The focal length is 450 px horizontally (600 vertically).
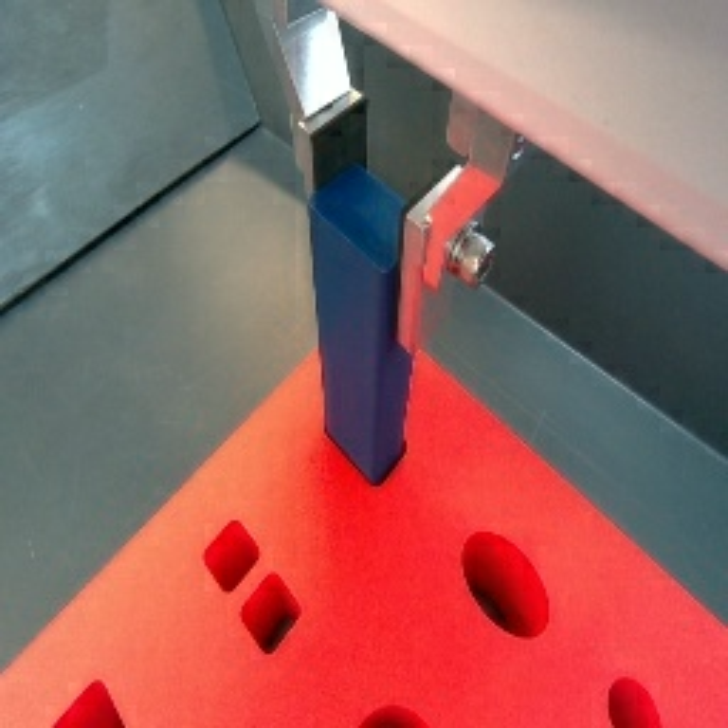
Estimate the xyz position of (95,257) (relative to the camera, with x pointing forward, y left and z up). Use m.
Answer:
(0.337, 0.199, 0.061)

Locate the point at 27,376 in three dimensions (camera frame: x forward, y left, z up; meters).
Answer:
(0.285, 0.214, -0.006)

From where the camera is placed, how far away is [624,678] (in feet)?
0.538

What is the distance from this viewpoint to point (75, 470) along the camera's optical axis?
0.838ft

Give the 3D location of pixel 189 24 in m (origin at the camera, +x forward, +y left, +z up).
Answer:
(0.383, 0.145, 0.222)

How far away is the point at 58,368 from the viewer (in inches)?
11.37

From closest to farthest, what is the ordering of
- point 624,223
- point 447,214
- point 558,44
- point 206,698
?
point 558,44, point 447,214, point 206,698, point 624,223

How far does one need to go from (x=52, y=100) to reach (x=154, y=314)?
151mm

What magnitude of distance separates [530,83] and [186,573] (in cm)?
17.9

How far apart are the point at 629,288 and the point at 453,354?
0.353 ft

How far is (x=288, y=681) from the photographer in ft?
0.536

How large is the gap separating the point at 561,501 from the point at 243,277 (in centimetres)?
23.7

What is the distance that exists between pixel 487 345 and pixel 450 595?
0.502 feet

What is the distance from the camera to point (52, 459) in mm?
258

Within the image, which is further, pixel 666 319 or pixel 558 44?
pixel 666 319

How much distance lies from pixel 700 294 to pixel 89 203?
1.348ft

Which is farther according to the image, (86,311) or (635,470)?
(86,311)

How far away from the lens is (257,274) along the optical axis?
0.329 metres

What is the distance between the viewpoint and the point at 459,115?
0.368 ft

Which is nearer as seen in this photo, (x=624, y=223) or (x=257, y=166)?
(x=624, y=223)

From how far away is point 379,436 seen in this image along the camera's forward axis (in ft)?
0.584

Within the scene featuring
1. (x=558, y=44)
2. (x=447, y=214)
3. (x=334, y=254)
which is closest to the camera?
(x=558, y=44)

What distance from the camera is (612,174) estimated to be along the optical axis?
0.067 meters
